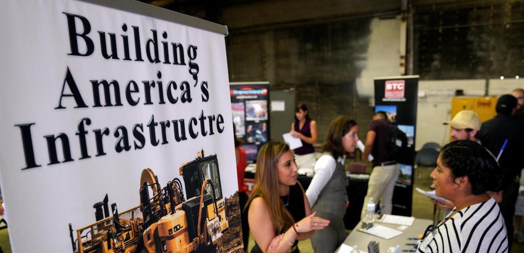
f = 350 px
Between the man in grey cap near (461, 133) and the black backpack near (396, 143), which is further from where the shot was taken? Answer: black backpack
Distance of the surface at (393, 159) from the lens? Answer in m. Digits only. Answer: 4.22
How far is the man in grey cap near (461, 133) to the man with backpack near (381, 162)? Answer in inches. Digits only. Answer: 42
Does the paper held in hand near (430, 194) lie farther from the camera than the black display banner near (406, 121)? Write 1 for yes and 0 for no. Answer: 0
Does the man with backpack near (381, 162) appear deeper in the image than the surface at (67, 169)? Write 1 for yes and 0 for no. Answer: 1
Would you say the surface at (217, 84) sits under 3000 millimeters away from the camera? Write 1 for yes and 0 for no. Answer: 1
